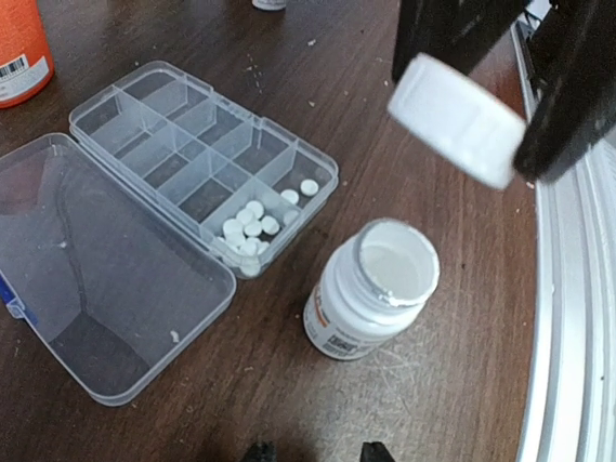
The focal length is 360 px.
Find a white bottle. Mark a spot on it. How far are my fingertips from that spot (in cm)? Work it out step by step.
Where the fingertips would meet: pixel (319, 459), depth: about 9.3 cm
White bottle: pixel (378, 280), depth: about 9.3 cm
Ahead = object depth - fingertip depth = 9.3 - 9.3 = 0.0 cm
Right of the fingertips: about 1.5 cm
Down from the fingertips: about -5.0 cm
Total distance = sqrt(ahead^2 + right^2 + down^2) = sqrt(0.0^2 + 1.5^2 + (-5.0)^2) = 5.2 cm
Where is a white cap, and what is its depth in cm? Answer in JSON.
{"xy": [458, 118], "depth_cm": 5.1}
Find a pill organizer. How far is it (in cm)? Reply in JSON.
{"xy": [94, 229], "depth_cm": 13.9}
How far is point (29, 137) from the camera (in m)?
0.152
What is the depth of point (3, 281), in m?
0.094
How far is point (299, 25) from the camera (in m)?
0.242
